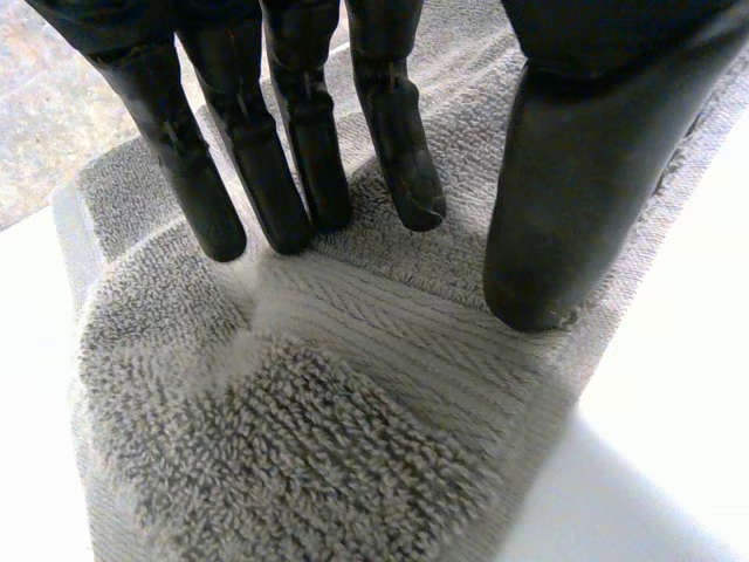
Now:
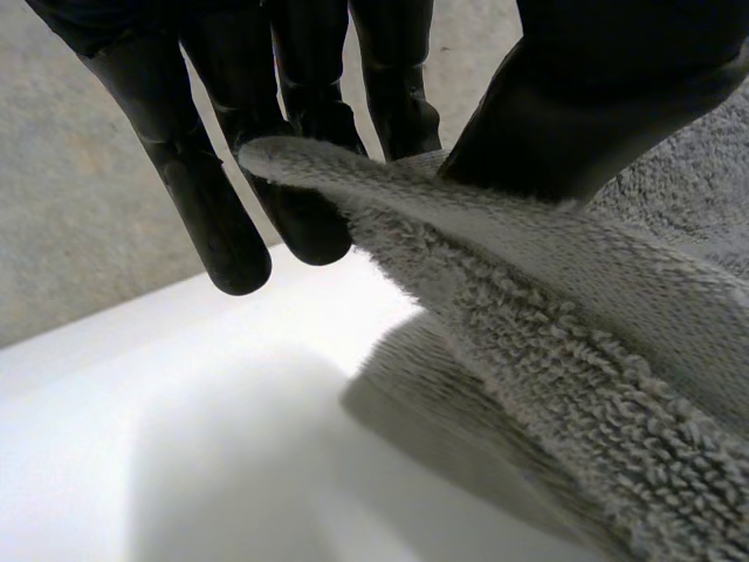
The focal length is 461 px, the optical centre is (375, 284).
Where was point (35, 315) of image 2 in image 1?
[28, 196]
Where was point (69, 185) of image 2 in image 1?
[19, 76]
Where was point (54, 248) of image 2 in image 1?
[25, 137]
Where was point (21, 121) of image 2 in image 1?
out of view
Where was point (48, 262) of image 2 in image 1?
[24, 150]
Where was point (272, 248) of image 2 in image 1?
hidden
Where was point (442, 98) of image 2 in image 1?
out of view
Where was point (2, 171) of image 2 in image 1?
out of view
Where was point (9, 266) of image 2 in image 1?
out of view
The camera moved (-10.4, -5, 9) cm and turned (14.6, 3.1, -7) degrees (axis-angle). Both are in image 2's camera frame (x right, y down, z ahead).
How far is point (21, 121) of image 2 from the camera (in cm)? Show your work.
Same point in image 1: out of view, so can't triangulate
Depth by eye ≈ 41.6 cm
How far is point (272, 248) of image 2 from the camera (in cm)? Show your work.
Same point in image 1: hidden, so can't triangulate
Depth by eye ≈ 54.3 cm
